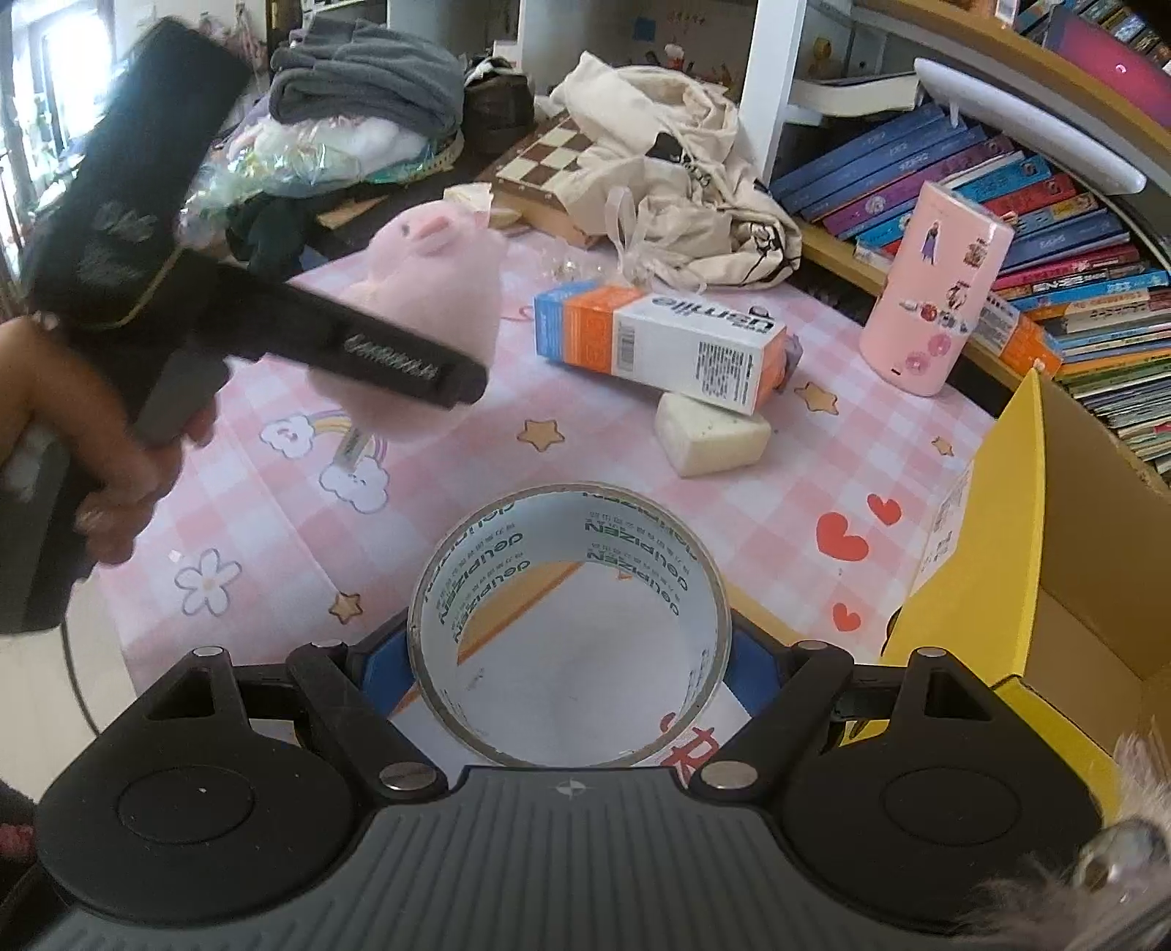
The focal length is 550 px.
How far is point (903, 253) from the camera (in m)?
0.337
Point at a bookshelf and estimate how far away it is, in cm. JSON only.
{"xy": [823, 249], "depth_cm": 46.1}
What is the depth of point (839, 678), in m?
0.075
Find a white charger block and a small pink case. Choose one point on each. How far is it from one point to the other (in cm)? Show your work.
White charger block: pixel (701, 437), depth ≈ 27.6 cm
Small pink case: pixel (953, 249), depth ≈ 29.1 cm
Offset in the image plane ≈ 25.3 cm
Depth offset = 29.1 − 27.6 = 1.5 cm
Straight-line distance = √(offset in the image plane² + depth offset²) = √(25.3² + 1.5²) = 25.3 cm
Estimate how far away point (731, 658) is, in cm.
11.5
